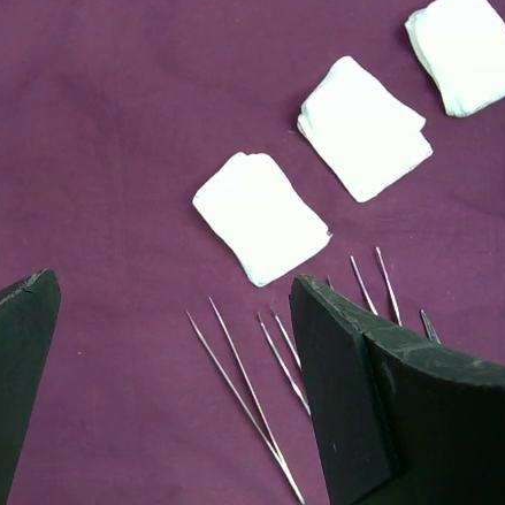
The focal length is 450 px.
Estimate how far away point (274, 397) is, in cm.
26.6
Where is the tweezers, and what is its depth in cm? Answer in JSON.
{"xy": [267, 436], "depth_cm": 26.4}
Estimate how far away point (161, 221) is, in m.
0.270
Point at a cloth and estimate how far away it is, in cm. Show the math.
Position in the image: (364, 131)
Edges: (324, 79), (403, 175)
Size in pixels = √((403 - 324)² + (175 - 79)²) = 124 px
Actual size ≈ 7.3 cm
Depth = focal length × actual size / size in pixels = 450 × 7.3 / 124 = 26.5 cm
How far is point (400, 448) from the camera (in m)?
0.071
